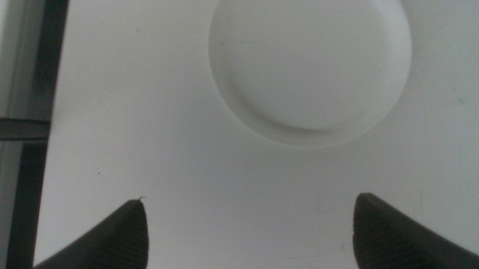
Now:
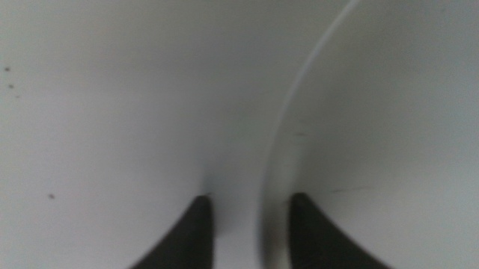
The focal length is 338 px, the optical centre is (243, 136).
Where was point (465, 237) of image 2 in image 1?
[292, 72]
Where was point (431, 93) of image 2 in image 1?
[279, 12]
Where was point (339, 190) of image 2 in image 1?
[242, 44]
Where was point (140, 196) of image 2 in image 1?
[166, 35]
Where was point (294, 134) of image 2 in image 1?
[227, 20]
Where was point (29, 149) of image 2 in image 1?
[131, 11]
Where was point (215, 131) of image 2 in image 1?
[198, 15]
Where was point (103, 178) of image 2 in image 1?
[154, 26]
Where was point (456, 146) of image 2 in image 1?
[289, 34]
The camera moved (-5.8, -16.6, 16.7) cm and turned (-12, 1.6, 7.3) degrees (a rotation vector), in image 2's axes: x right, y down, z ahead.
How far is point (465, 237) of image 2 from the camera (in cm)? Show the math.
In image 1: (292, 72)
Lens distortion: small
Corrected for the turn = (292, 72) rotated by (12, -1.6, -7.3) degrees = (272, -11)
Shift in y = -11 - 237 = -248 px
Pixels from centre = -11 - 136 = -147 px
Depth = (focal length × move down - pixels from centre × move ahead) / shift = (338 × (-16.6) - (-147) × 16.7) / (-248) = (-5610.8 - (-2454.9)) / (-248) = -3155.9 / (-248) = 12.7 cm
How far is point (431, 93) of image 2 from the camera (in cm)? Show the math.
In image 1: (279, 12)
Lens distortion: small
Corrected for the turn = (279, 12) rotated by (12, -1.6, -7.3) degrees = (250, -79)
Shift in x = 250 - 431 = -181 px
Pixels from centre = 250 - 243 = 7 px
Depth = (focal length × move right - pixels from centre × move ahead) / shift = (338 × (-5.8) - 7 × 16.7) / (-181) = (-1960.4 - 116.9) / (-181) = -2077.3 / (-181) = 11.5 cm
